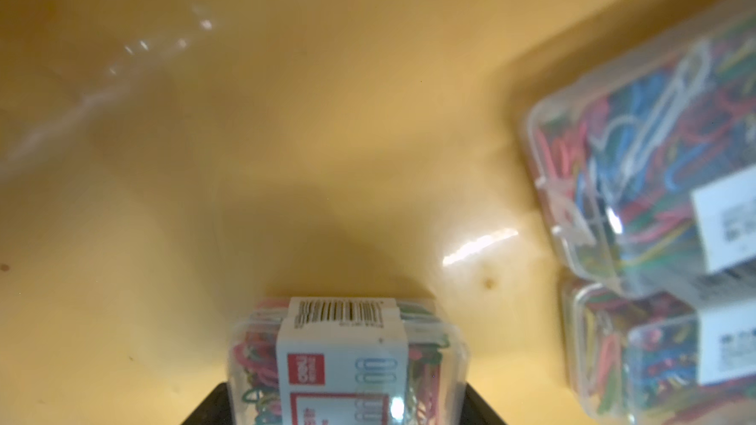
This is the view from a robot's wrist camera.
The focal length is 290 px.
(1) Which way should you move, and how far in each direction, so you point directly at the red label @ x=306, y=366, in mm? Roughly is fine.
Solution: left by 10 mm, up by 22 mm
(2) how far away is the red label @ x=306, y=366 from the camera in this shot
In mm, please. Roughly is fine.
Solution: 77 mm
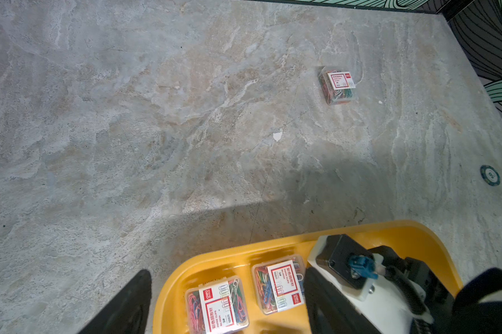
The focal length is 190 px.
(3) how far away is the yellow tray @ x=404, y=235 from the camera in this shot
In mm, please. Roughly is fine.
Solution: 257 mm
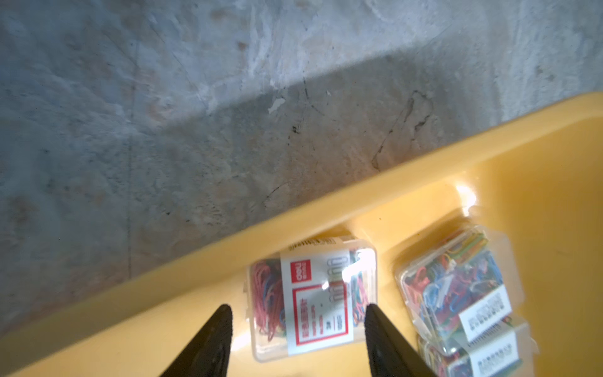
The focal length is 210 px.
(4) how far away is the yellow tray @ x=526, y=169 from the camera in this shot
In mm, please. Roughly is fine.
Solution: 120 mm
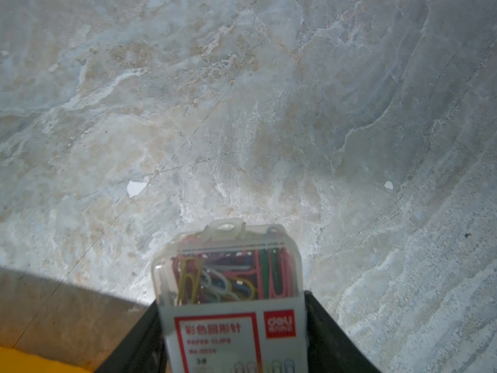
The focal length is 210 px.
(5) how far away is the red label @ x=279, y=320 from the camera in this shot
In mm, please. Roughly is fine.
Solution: 74 mm
